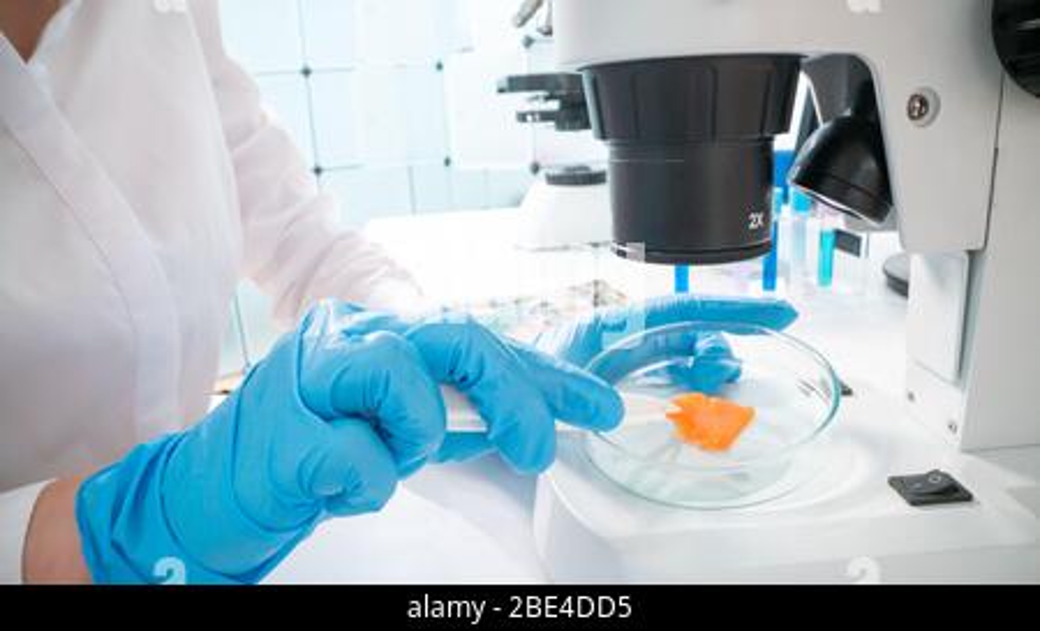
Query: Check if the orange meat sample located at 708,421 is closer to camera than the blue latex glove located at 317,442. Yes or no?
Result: No
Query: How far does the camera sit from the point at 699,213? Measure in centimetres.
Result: Looks like 25.4cm.
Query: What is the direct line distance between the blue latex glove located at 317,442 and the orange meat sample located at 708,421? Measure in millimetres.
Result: Estimated: 140mm.
